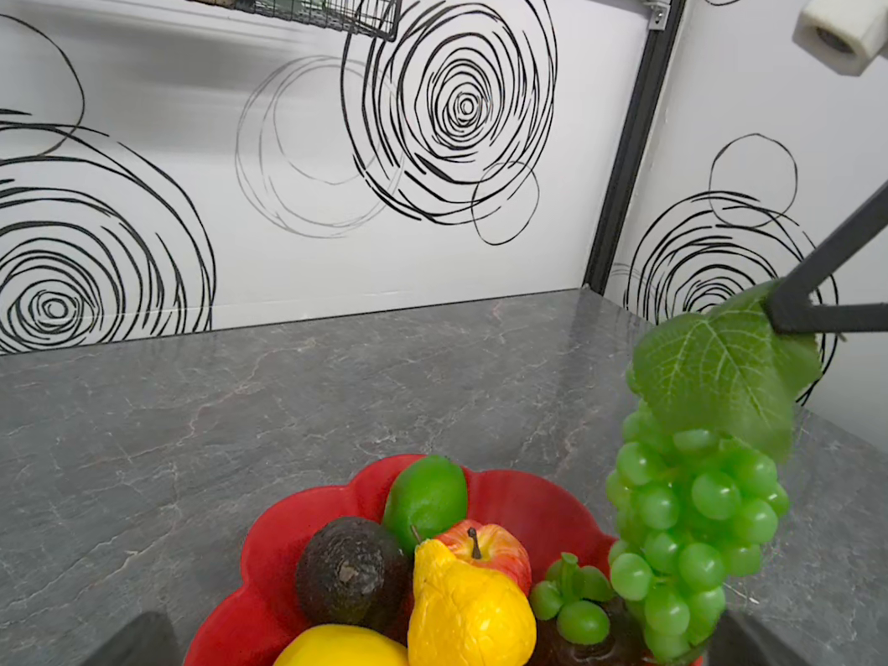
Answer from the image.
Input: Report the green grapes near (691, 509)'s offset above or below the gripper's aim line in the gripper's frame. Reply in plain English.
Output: The gripper's vertical error to the green grapes near (691, 509), expressed in its own frame, is 87 millimetres down.
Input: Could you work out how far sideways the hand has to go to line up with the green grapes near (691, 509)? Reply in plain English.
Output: Seen from the wrist camera, the green grapes near (691, 509) are offset from the fingertips by 106 millimetres to the right.
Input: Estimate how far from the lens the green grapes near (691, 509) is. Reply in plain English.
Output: The green grapes near (691, 509) appear at a camera distance of 237 millimetres.
